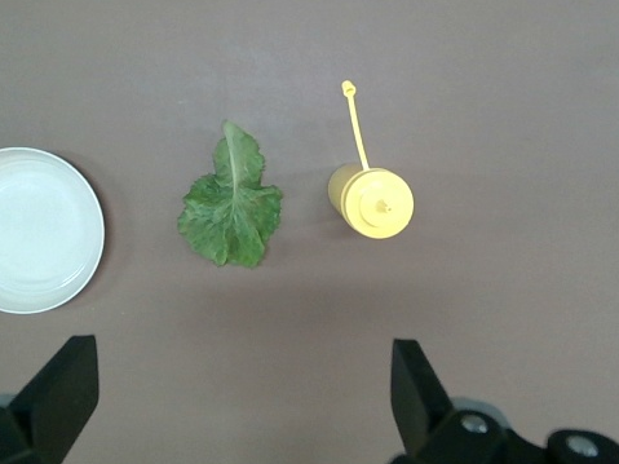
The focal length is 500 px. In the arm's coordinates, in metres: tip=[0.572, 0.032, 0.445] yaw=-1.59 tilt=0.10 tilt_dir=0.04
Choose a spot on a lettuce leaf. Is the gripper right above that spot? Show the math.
Lettuce leaf: at (229, 220)
Where the gripper would land: (272, 213)
Error right in the image ≈ -0.051 m
Error up in the image ≈ -0.006 m
Image right, in the arm's axes = (cos(yaw), sin(yaw)) = (cos(-1.59), sin(-1.59)) = (-0.019, -1.000)
Image up, in the arm's axes = (-sin(yaw), cos(yaw)) = (1.000, -0.019)
Move = error right × image right + error up × image up = -0.051 × (-0.019, -1.000) + (-0.006) × (1.000, -0.019) = (-0.005, 0.051) m
Target = tip + move = (0.572, 0.032) + (-0.005, 0.051) = (0.567, 0.083) m
Length of the move = √((-0.005)² + 0.051²) = 0.051 m
Lined up (within 0.02 m)? 0.051 ≥ 0.02, so no
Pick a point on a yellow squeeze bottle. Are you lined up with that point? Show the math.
Yellow squeeze bottle: at (375, 200)
Where the gripper would land: (272, 213)
Error right in the image ≈ 0.093 m
Error up in the image ≈ 0.027 m
Image right, in the arm's axes = (cos(yaw), sin(yaw)) = (cos(-1.59), sin(-1.59)) = (-0.019, -1.000)
Image up, in the arm's axes = (-sin(yaw), cos(yaw)) = (1.000, -0.019)
Move = error right × image right + error up × image up = 0.093 × (-0.019, -1.000) + 0.027 × (1.000, -0.019) = (0.025, -0.094) m
Target = tip + move = (0.572, 0.032) + (0.025, -0.094) = (0.597, -0.062) m
Length of the move = √(0.025² + (-0.094)²) = 0.097 m
Lined up (within 0.02 m)? 0.097 ≥ 0.02, so no
